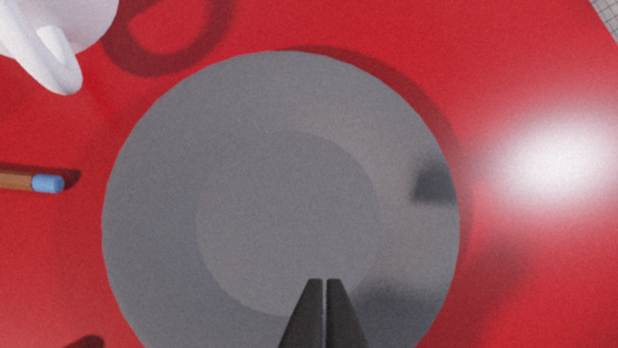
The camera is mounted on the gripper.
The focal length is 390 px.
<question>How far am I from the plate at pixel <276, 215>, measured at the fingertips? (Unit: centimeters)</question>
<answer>~7.3 cm</answer>
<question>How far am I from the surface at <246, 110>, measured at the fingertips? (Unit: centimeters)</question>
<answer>~10.2 cm</answer>
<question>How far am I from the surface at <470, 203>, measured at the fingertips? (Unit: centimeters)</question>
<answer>~12.0 cm</answer>
